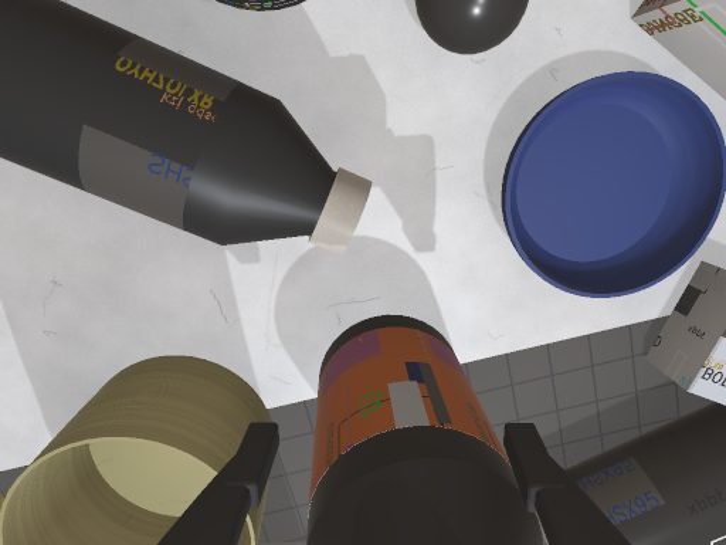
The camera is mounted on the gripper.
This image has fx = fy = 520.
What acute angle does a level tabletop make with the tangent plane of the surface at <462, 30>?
51°

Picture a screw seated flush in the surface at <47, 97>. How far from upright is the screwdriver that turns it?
3°

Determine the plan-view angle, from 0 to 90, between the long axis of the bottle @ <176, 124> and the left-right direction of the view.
24°

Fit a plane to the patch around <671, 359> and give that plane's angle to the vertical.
0°

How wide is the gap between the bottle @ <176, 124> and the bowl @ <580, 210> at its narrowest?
52 millimetres

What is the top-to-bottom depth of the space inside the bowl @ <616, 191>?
19 millimetres

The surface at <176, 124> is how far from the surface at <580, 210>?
163 millimetres

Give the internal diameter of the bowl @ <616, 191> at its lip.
83 millimetres

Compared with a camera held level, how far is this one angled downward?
74°

